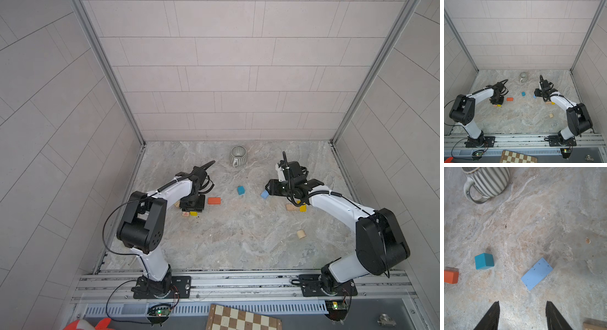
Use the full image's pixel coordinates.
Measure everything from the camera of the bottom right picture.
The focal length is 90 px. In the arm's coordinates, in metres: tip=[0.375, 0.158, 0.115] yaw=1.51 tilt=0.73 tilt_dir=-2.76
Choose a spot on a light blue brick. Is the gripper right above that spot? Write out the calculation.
Light blue brick: pixel (536, 273)
Spot straight below the gripper: (538, 290)
Offset right in the picture ≈ -0.001 m
Offset up in the picture ≈ 0.031 m
Picture right, in the arm's axes = (cos(yaw), sin(yaw)) = (cos(1.51), sin(1.51)) = (0.061, 0.998)
Picture up, in the arm's axes = (-sin(yaw), cos(yaw)) = (-0.998, 0.061)
Move = offset right · picture right + offset up · picture up = -0.001 · (0.061, 0.998) + 0.031 · (-0.998, 0.061) = (-0.031, 0.001) m
Target = tip + move = (0.375, 0.158) + (-0.031, 0.001) = (0.344, 0.159) m
Length of the move = √((-0.031)² + 0.001²) = 0.031 m
Lined up (within 0.02 m)? 0.031 ≥ 0.02, so no
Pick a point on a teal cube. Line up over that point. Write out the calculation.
Teal cube: pixel (484, 261)
Spot straight below the gripper: (538, 290)
Offset right in the picture ≈ -0.113 m
Offset up in the picture ≈ 0.057 m
Picture right, in the arm's axes = (cos(yaw), sin(yaw)) = (cos(1.51), sin(1.51)) = (0.061, 0.998)
Picture up, in the arm's axes = (-sin(yaw), cos(yaw)) = (-0.998, 0.061)
Move = offset right · picture right + offset up · picture up = -0.113 · (0.061, 0.998) + 0.057 · (-0.998, 0.061) = (-0.064, -0.109) m
Target = tip + move = (0.375, 0.158) + (-0.064, -0.109) = (0.311, 0.049) m
Length of the move = √((-0.064)² + (-0.109)²) = 0.126 m
Lined up to begin with (within 0.02 m)? 0.126 ≥ 0.02, so no
